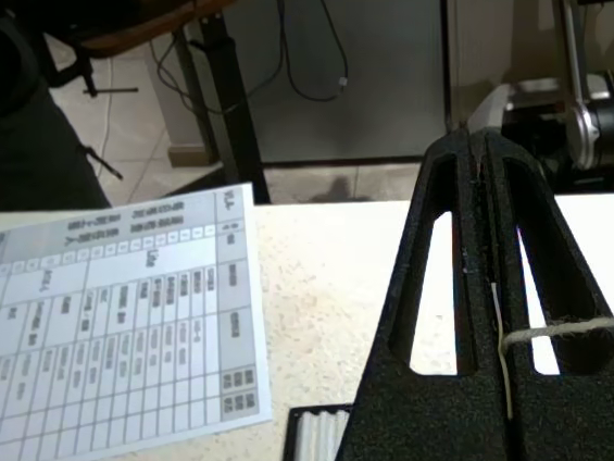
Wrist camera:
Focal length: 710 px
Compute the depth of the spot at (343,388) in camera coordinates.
0.40 m from the camera.
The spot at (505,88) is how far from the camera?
I'd estimate 1.63 m.
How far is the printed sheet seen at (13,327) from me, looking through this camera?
I'd say 0.48 m.
